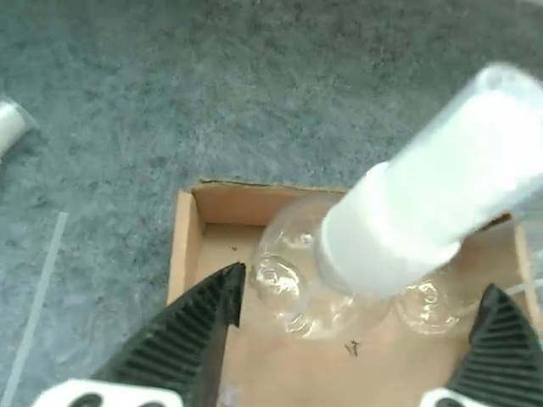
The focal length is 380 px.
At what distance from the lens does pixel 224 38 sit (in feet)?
0.740

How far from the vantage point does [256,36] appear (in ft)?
0.756

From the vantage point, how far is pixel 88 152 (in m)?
0.190

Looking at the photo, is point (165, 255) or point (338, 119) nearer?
point (165, 255)

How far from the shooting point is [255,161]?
0.206 m

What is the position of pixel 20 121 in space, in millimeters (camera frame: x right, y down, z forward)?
(-121, -38, 178)

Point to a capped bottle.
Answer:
[417,212]

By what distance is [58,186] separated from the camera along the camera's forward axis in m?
0.183

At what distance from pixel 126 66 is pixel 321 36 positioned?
0.118m

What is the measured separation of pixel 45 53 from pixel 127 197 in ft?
0.303

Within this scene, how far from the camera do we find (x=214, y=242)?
0.609 ft

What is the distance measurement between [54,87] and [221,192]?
0.382 feet

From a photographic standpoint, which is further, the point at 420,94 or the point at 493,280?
the point at 420,94

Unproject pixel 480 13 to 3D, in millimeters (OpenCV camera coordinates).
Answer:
(142, -135, 273)

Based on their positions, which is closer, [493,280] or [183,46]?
[493,280]

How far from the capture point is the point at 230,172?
0.659 ft

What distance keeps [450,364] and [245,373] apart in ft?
0.335

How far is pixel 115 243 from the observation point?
0.180 m
